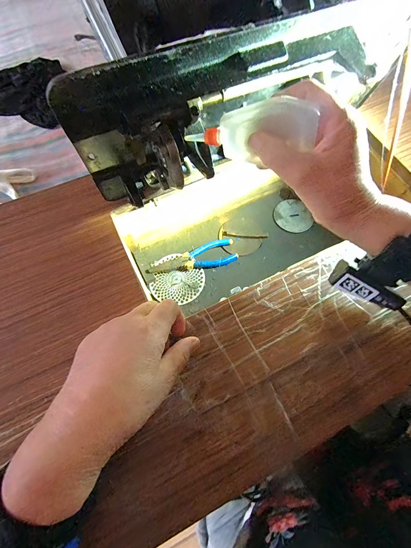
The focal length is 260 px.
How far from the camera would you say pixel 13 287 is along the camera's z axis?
30.8 cm

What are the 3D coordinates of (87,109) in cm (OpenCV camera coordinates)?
(-9.3, -13.0, 20.4)

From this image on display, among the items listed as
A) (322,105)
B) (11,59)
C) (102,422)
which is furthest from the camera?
(11,59)

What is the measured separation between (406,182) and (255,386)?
0.39 metres

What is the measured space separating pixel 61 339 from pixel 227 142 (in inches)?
10.96

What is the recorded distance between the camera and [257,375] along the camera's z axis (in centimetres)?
27.4

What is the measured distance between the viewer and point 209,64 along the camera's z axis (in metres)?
0.22

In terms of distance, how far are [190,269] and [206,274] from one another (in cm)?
3.7

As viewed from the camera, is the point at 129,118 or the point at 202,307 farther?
the point at 202,307

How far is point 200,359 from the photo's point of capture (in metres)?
0.28

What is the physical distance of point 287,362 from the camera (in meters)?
0.28

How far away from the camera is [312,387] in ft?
0.89

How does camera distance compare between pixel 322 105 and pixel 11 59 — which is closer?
pixel 322 105

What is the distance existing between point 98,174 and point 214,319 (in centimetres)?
21.8

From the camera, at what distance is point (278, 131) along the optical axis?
230mm

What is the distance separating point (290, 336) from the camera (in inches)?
11.46

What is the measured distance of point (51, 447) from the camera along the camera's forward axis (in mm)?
165

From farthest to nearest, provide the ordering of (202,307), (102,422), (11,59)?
(11,59)
(202,307)
(102,422)

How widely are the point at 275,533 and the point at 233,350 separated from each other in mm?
159

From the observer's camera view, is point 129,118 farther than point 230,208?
No

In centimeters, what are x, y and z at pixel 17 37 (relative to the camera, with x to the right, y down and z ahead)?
(-50.4, -63.4, 68.8)

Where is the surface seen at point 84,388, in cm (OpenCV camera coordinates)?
(-9.0, 8.5, 19.1)

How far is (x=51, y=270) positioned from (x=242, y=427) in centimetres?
28.6
